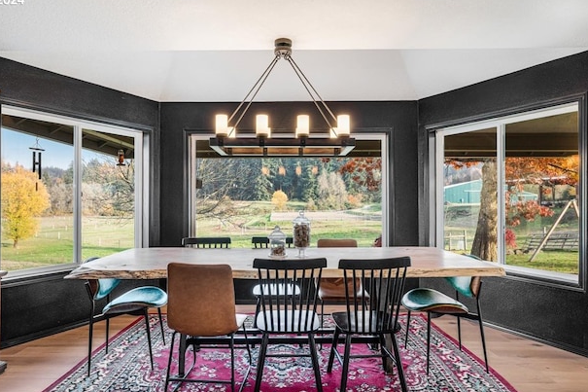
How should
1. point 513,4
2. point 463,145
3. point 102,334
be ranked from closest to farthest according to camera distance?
point 513,4, point 102,334, point 463,145

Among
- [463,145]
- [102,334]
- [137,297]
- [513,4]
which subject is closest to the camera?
[513,4]

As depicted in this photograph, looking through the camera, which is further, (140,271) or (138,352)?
(138,352)

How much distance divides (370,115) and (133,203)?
2980 mm

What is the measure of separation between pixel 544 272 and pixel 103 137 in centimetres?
467

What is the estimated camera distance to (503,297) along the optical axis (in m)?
3.87

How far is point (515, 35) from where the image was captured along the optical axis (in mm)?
2882

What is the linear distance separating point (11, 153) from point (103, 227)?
1171 millimetres

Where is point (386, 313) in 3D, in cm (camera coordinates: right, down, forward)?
(57, 72, 246)

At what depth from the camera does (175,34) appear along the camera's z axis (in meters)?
2.84

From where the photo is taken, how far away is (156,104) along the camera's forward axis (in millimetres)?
4720

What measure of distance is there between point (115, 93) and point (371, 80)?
2.82 meters

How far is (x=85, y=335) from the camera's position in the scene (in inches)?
147

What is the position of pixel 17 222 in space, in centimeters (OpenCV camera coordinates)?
(-251, 24, 362)

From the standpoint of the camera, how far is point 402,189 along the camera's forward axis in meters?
4.72

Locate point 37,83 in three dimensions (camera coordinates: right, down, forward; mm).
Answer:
(-2352, -1033, 3651)

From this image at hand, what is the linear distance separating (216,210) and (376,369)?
2800 mm

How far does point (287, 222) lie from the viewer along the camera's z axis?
504 cm

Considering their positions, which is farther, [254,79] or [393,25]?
[254,79]

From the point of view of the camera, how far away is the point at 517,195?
12.9ft

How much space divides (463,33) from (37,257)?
13.6ft

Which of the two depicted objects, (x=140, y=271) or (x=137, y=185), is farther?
(x=137, y=185)

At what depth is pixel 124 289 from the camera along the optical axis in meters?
4.40
